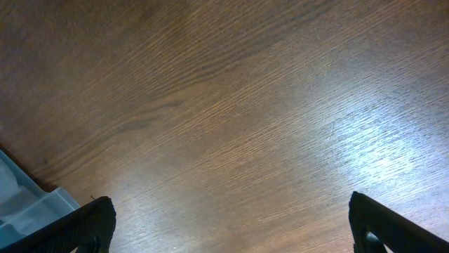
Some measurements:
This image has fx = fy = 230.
Input: how far do I still have to push forward to be even with the container located at (29, 204)
Output: 5.9 inches
Input: How far does the container located at (29, 204) sit to either side of the jaws?
Output: left by 9.9 inches
